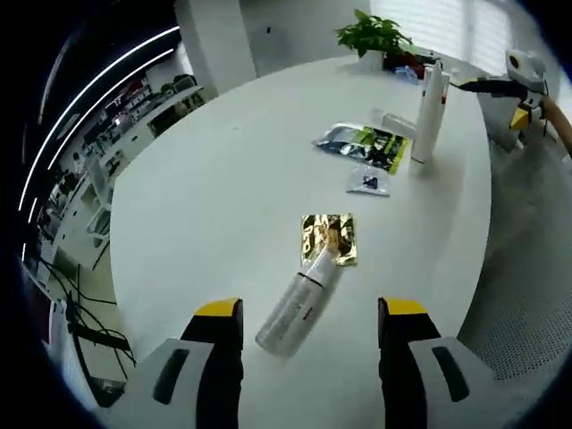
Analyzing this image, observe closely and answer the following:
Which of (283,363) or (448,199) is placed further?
(448,199)

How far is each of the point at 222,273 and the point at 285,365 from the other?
0.449 ft

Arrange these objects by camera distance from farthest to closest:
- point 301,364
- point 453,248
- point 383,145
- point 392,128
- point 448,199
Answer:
point 392,128, point 383,145, point 448,199, point 453,248, point 301,364

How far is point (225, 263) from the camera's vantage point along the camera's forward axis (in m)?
0.227

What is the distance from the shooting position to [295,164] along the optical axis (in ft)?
1.027

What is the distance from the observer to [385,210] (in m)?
0.235

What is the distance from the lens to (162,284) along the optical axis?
0.220m

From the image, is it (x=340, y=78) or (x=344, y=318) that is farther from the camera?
(x=340, y=78)

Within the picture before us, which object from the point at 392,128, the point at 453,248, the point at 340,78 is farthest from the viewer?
the point at 340,78

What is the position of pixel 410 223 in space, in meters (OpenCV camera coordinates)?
(0.137, 0.006, 0.218)

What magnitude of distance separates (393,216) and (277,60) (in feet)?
10.893

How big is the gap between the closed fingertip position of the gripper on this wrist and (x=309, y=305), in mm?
53

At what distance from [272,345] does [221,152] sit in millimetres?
399

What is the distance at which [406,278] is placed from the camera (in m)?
0.182

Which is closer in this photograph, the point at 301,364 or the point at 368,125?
the point at 301,364

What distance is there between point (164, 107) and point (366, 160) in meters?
2.531

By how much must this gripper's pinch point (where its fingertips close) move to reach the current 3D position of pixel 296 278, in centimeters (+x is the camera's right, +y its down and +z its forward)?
(-0.6, 0.6, 5.1)

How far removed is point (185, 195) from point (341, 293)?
337 mm

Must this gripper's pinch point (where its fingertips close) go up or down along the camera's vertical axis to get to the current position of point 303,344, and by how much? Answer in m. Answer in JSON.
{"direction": "down", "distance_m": 0.076}

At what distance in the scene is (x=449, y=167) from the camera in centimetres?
26.2

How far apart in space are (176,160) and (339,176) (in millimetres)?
451

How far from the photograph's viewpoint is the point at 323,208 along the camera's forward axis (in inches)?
9.94

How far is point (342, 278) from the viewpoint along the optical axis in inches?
7.73

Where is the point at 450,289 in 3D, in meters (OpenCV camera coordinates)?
(0.169, 0.081, 0.161)

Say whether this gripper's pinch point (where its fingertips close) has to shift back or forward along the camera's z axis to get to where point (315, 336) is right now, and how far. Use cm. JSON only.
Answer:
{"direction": "forward", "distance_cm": 4.1}

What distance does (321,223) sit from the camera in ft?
0.779

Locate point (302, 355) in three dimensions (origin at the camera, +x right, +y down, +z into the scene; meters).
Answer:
(-0.002, 0.137, 0.155)
